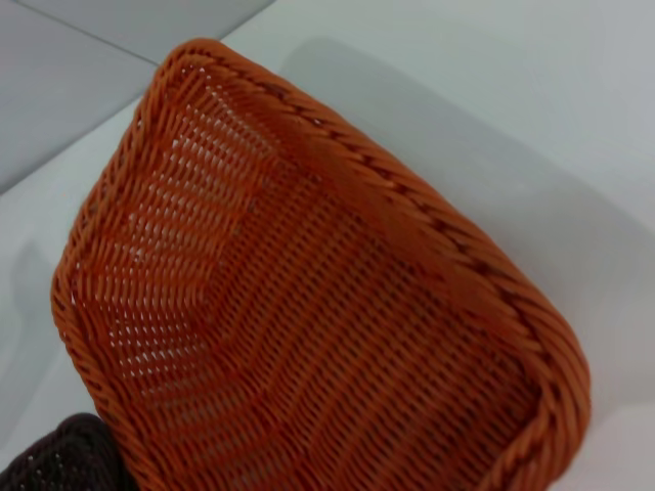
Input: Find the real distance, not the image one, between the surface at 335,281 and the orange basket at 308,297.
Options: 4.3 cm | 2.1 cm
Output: 2.1 cm
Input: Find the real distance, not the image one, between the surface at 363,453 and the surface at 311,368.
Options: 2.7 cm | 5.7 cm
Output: 5.7 cm
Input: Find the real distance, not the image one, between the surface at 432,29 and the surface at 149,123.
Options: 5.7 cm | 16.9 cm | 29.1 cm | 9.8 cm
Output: 16.9 cm
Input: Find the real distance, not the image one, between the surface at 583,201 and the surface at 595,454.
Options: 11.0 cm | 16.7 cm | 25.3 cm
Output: 11.0 cm
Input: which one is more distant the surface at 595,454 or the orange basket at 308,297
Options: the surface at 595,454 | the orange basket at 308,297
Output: the orange basket at 308,297
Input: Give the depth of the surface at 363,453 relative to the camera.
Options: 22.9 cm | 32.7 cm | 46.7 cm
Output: 32.7 cm
